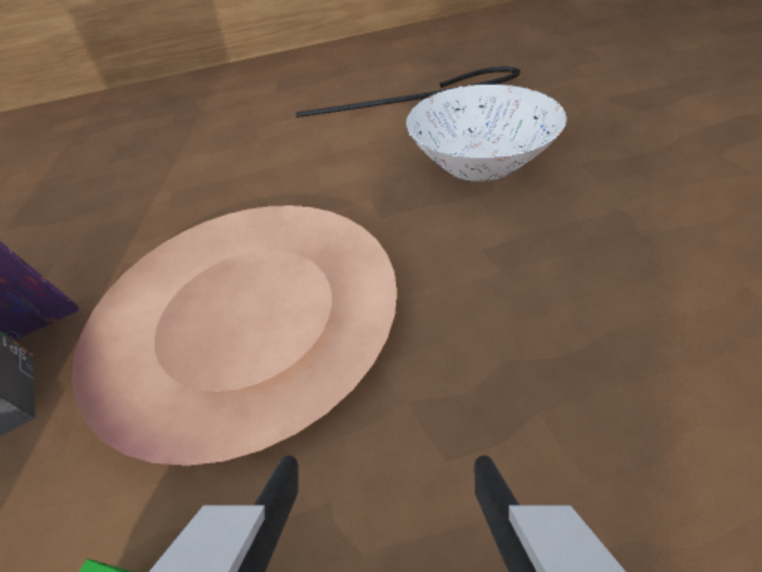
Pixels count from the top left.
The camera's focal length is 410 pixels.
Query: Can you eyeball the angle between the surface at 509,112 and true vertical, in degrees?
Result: 38 degrees.
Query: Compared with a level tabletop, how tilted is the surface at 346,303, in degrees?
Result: 18 degrees.
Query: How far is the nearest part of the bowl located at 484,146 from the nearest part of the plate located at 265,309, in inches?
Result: 4 inches.
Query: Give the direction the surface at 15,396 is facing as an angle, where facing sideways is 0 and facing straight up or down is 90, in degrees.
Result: 0 degrees.
